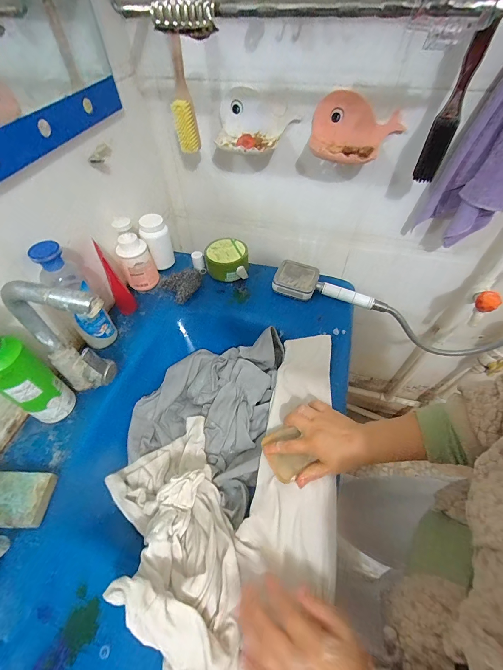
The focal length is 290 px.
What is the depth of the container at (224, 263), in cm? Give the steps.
Opposite edges: (204, 260), (248, 260)
Real size ≈ 10.8 cm
Apparent size = 248 − 204 = 44 px
Depth = focal length × real size / apparent size = 290 × 10.8 / 44 = 71.2 cm
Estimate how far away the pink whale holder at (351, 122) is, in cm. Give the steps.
Opposite edges: (311, 126), (405, 127)
Real size ≈ 17.7 cm
Apparent size = √((405 − 311)² + (127 − 126)²) = 94 px
Depth = focal length × real size / apparent size = 290 × 17.7 / 94 = 54.6 cm
